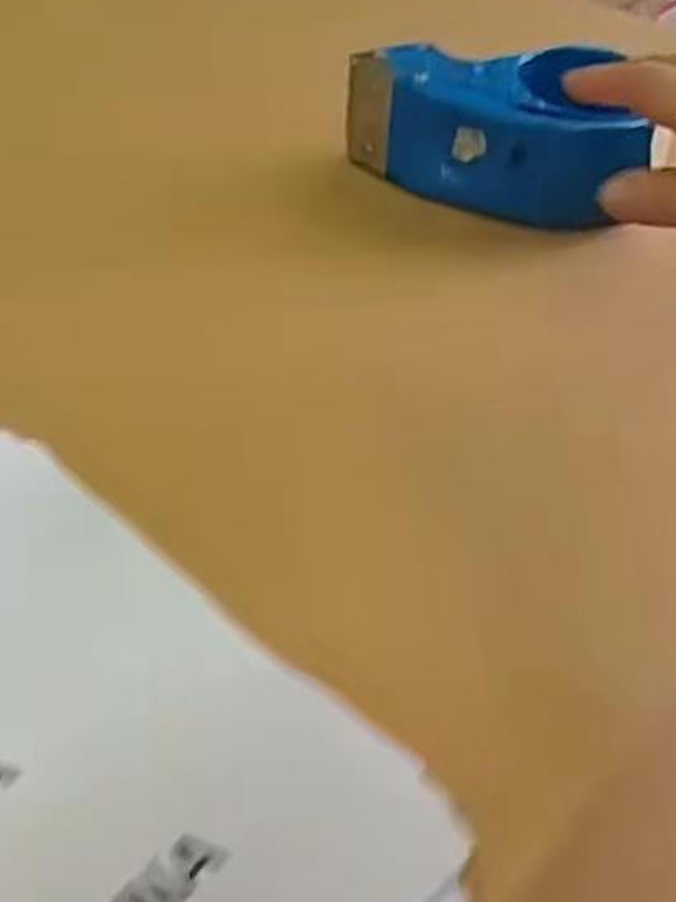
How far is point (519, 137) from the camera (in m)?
0.489
